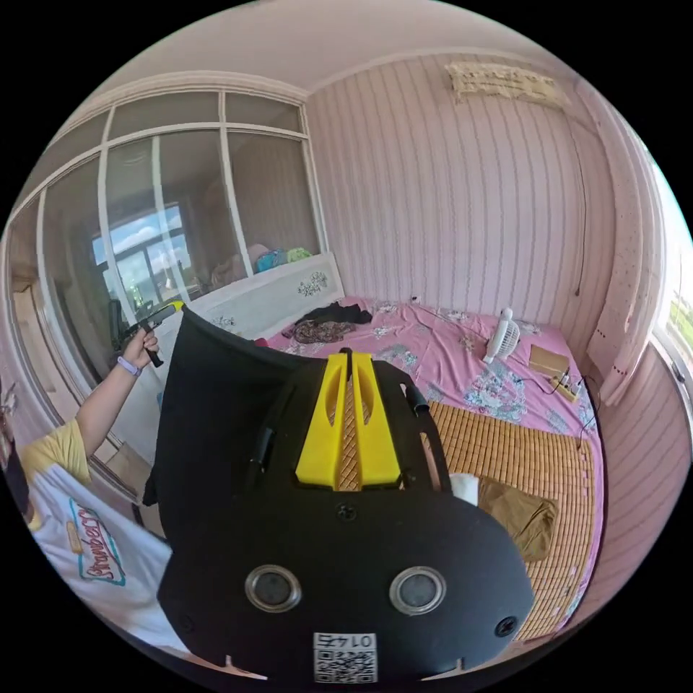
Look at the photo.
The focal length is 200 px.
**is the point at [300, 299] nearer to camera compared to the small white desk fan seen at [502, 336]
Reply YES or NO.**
NO

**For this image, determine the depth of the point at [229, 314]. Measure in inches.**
51.3 inches

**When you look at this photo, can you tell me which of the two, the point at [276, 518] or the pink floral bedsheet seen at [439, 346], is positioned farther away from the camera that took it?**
The pink floral bedsheet seen at [439, 346]

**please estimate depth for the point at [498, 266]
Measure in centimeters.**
125.6 centimeters

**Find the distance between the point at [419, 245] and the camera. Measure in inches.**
61.5 inches

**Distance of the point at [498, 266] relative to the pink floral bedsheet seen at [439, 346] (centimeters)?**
89.2 centimeters

